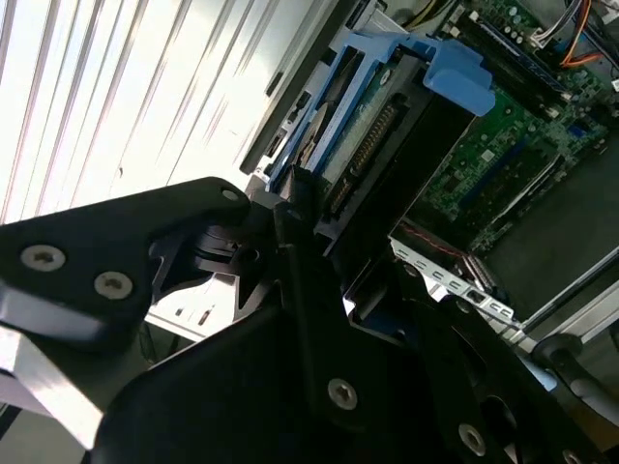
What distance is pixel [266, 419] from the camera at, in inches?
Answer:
Depth: 2.4 inches.
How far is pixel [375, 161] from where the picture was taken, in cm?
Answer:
It's roughly 12.0 centimeters from the lens.
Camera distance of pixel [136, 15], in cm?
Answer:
That's 41.3 centimeters.
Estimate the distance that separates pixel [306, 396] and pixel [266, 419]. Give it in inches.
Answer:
Somewhere around 0.3 inches.
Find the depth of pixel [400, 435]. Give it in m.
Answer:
It's 0.066 meters away.
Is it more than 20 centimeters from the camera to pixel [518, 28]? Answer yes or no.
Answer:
Yes
